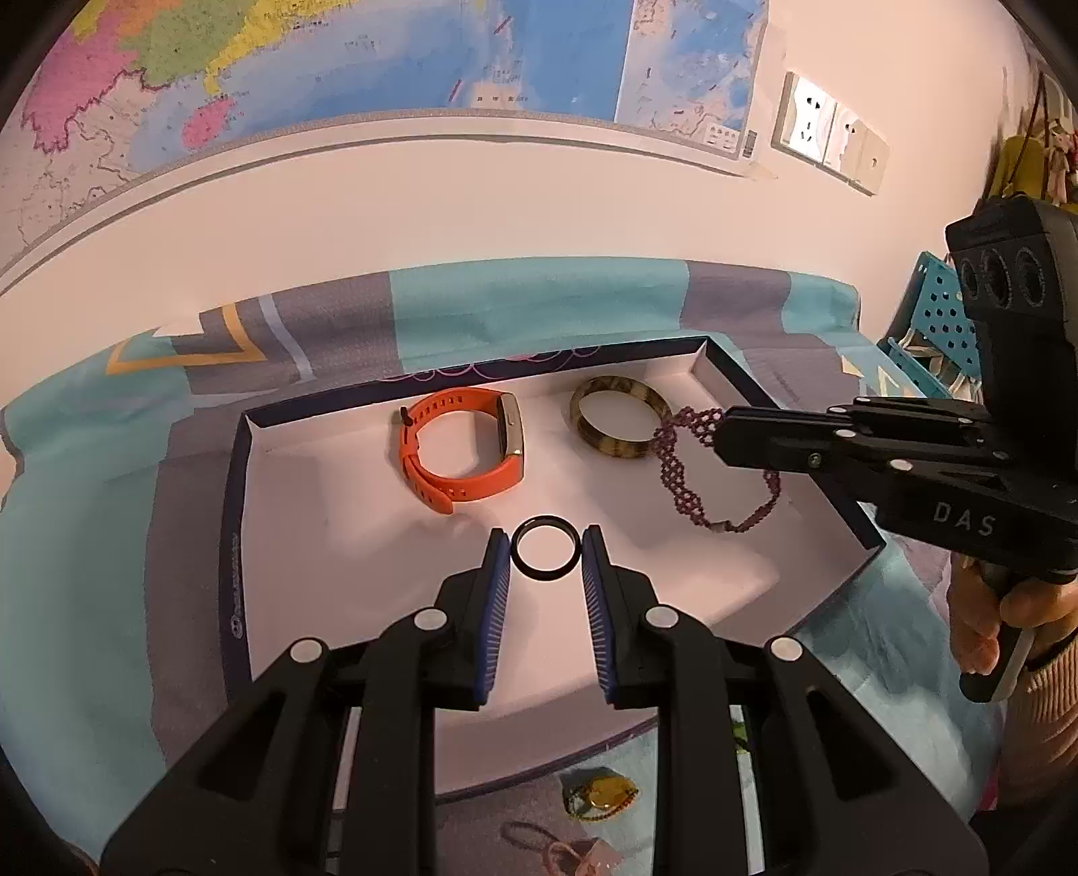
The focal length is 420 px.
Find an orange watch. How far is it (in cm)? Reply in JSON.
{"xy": [436, 490], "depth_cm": 17.3}
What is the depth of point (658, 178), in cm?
27.9
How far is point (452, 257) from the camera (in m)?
0.272
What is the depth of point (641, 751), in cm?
12.1
